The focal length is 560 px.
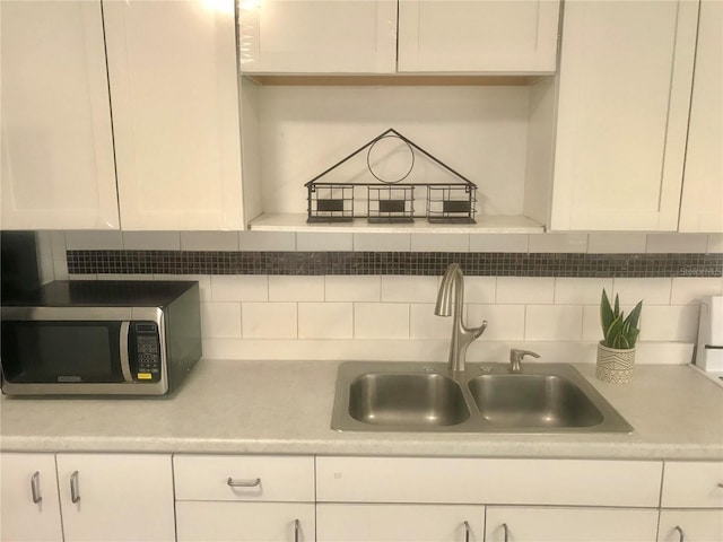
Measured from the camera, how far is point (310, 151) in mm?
1901

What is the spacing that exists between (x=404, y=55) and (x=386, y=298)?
0.83 m

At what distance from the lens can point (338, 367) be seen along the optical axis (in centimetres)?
193

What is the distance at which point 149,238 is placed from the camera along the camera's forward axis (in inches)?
76.7

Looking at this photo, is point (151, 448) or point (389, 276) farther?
point (389, 276)

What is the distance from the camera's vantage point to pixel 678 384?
1.80 meters

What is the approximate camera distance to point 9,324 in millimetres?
1619

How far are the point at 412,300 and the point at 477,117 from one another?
666mm

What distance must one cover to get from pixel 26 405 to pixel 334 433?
36.4 inches

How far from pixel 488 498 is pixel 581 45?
125cm

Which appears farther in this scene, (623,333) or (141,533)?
(623,333)

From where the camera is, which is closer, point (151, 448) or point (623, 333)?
point (151, 448)

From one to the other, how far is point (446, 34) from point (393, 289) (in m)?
0.86

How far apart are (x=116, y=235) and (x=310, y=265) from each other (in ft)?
2.25

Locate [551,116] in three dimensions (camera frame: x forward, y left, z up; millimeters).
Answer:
(1593, -546, 443)

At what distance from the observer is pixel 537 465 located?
146cm

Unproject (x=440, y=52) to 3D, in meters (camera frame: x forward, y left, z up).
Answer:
(1.52, -0.22, 0.60)

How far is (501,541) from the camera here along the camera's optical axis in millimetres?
1499

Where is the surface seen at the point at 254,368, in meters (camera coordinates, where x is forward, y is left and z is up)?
(1.92, 0.37, -0.34)

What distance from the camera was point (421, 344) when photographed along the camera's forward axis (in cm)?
199

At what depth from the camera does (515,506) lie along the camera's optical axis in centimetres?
148
